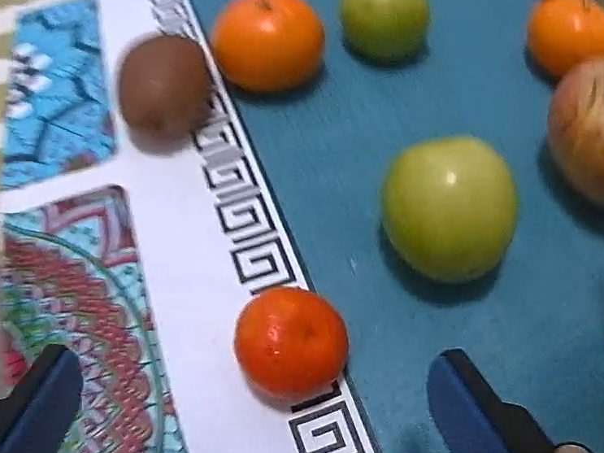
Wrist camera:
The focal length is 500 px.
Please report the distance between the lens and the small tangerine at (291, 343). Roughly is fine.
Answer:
6 inches
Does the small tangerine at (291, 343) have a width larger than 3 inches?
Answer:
no
